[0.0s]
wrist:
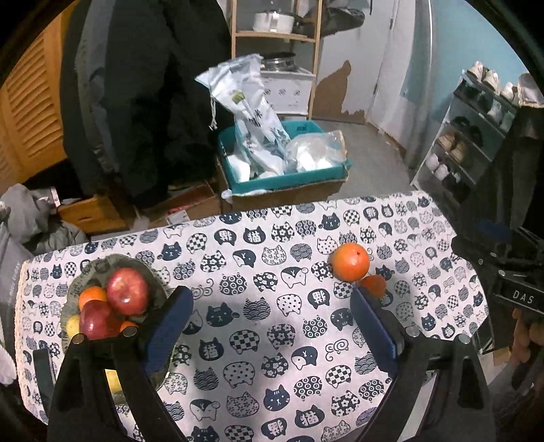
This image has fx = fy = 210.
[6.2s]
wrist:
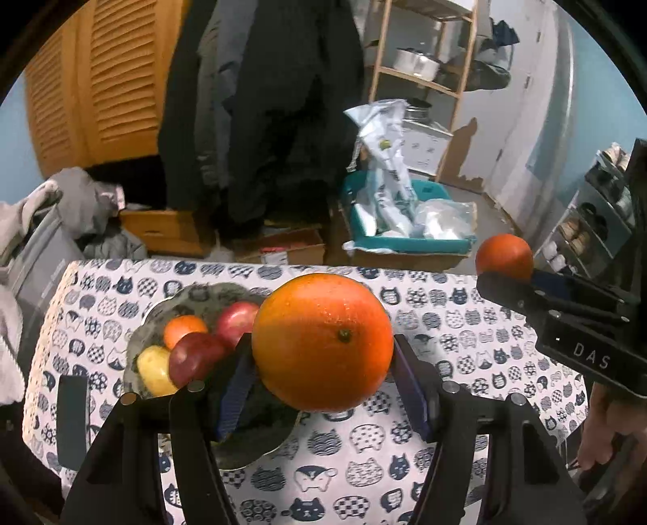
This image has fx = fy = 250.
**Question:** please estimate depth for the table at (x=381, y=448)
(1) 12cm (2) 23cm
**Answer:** 2

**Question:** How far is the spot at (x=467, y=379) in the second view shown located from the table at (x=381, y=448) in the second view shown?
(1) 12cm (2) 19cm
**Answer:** 2

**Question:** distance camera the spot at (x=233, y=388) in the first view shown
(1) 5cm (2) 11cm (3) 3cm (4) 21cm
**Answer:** 4

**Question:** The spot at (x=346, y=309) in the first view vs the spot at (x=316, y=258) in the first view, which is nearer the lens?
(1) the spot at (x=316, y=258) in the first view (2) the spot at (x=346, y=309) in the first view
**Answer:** 2

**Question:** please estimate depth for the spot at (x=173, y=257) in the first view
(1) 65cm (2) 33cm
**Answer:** 2

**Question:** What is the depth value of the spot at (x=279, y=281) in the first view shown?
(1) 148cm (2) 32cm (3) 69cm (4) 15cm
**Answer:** 2

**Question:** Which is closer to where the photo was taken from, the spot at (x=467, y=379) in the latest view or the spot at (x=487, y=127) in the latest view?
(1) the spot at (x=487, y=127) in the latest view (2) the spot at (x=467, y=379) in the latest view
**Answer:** 2

